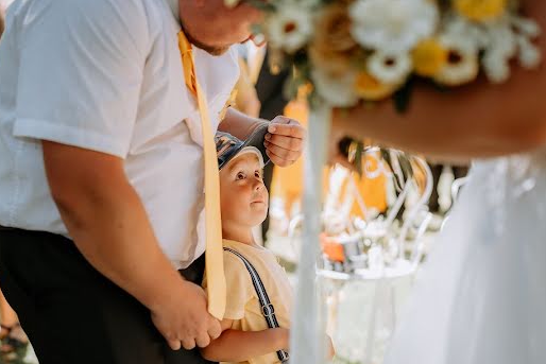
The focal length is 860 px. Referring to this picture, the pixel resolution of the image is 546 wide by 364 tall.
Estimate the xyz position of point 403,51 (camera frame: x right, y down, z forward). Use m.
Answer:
(0.18, -0.18, 1.19)

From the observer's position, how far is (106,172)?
1876 millimetres

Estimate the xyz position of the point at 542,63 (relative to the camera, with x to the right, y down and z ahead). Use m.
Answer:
(0.36, -0.16, 1.17)

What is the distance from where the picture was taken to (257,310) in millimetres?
2545

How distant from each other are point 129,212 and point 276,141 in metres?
0.76

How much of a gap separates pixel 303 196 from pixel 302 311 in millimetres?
211

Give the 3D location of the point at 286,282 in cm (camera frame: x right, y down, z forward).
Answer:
(4, 32, 271)

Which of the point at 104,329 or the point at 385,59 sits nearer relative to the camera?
the point at 385,59

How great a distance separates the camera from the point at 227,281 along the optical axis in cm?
247

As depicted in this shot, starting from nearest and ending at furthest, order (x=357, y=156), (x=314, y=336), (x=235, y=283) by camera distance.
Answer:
(x=314, y=336)
(x=357, y=156)
(x=235, y=283)

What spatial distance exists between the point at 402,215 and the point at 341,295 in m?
3.14

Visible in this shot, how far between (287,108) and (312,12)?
6.82 m

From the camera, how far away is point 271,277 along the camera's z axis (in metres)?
2.64

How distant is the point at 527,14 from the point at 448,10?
11 centimetres

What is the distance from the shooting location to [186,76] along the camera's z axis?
2.12 m

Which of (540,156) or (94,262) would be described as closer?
(540,156)

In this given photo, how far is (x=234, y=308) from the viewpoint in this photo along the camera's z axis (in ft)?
8.01

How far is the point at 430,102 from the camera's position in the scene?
123 cm

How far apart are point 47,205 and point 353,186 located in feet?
10.7

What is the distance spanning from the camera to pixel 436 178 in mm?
8995

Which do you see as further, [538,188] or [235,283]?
[235,283]

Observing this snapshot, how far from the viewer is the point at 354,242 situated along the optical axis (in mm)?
4993

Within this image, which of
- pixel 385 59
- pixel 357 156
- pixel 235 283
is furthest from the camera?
pixel 235 283
